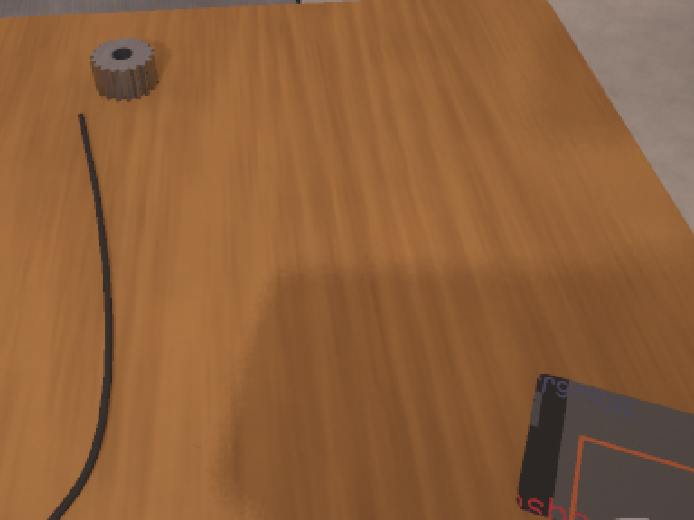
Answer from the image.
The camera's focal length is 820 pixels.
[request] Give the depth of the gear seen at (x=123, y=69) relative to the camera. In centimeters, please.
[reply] Approximately 39.6 centimeters.
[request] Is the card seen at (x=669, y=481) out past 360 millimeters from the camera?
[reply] No.
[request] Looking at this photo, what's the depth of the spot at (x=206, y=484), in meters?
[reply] It's 0.269 meters away.
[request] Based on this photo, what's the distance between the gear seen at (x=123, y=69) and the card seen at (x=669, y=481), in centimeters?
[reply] About 29.6 centimeters.
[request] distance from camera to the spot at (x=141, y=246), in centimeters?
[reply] Roughly 33.9 centimeters from the viewpoint.
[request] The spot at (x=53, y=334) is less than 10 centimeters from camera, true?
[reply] No.
